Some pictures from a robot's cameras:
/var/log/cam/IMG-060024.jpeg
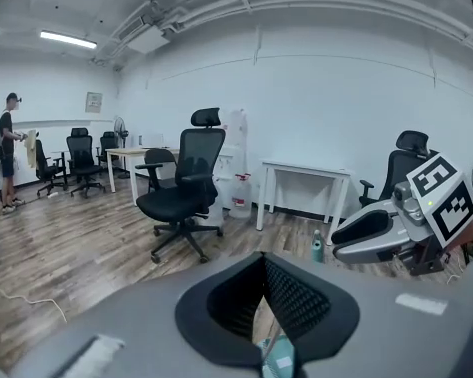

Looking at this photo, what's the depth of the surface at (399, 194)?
about 13 centimeters
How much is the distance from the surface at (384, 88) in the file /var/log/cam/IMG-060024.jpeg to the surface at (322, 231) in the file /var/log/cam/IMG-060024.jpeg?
about 189 centimeters
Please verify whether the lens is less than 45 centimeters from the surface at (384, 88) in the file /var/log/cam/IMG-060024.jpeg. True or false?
false
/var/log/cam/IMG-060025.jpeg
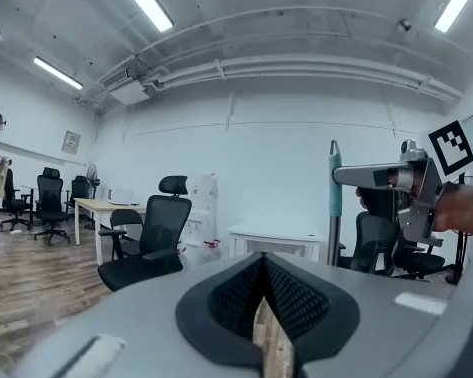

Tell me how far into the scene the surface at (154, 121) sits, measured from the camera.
about 268 centimeters
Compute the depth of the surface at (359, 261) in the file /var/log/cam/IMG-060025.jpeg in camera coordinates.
about 96 centimeters
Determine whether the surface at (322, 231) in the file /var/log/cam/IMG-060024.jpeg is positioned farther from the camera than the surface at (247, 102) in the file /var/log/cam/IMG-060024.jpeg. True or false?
false
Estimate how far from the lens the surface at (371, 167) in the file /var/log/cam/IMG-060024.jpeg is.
about 134 centimeters
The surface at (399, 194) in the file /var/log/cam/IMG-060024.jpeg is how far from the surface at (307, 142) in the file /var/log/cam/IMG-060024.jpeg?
about 173 centimeters
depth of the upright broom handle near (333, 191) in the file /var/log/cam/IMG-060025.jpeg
about 19 centimeters
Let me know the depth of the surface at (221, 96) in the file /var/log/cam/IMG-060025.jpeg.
about 225 centimeters
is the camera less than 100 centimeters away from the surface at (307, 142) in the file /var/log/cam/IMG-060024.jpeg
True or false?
false
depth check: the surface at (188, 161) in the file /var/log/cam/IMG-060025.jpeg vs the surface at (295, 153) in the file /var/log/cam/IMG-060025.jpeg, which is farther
the surface at (188, 161) in the file /var/log/cam/IMG-060025.jpeg
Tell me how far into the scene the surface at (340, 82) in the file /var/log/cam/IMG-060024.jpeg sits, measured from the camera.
about 127 centimeters
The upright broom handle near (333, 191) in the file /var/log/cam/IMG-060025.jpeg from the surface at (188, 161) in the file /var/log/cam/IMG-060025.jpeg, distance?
about 232 centimeters
